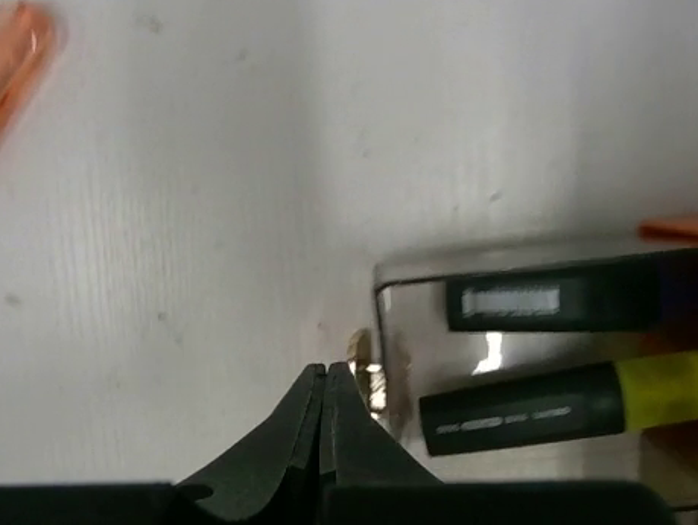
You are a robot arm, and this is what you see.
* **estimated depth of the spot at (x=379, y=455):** 0.087 m
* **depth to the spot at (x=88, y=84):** 0.225 m
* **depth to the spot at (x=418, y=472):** 0.083 m
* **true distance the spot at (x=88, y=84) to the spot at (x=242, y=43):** 0.059 m
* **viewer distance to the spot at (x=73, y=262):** 0.234 m
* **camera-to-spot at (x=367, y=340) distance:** 0.234 m
